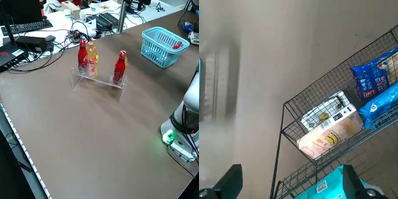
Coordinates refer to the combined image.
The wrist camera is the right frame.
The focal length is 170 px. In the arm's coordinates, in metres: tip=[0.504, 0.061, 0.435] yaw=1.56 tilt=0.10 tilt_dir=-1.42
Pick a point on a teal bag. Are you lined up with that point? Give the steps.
Teal bag: pixel (329, 189)
Going straight down, the gripper lands at: (313, 105)
Error right in the picture ~ 0.037 m
Error up in the picture ~ -0.055 m
Picture right, in the arm's axes = (cos(yaw), sin(yaw)) = (cos(1.56), sin(1.56)) = (0.011, 1.000)
Picture up, in the arm's axes = (-sin(yaw), cos(yaw)) = (-1.000, 0.011)
Move = error right * picture right + error up * picture up = 0.037 * (0.011, 1.000) + (-0.055) * (-1.000, 0.011) = (0.055, 0.036) m
Goal = tip + move = (0.504, 0.061) + (0.055, 0.036) = (0.559, 0.097) m
Length of the move = sqrt(0.055**2 + 0.036**2) = 0.066 m
Lined up (within 0.02 m)? 0.066 >= 0.02, so no
